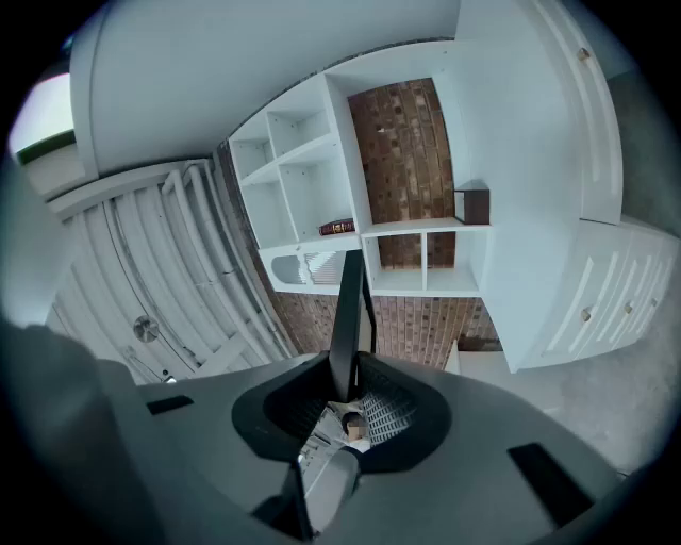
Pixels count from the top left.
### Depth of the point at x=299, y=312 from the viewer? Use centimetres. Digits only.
158.8

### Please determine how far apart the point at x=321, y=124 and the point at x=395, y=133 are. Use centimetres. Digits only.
39.6

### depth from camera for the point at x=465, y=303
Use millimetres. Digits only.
896

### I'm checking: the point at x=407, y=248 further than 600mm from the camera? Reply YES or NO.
YES

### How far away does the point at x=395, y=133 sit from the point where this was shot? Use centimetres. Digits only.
64.5

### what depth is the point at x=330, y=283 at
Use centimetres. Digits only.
83.0

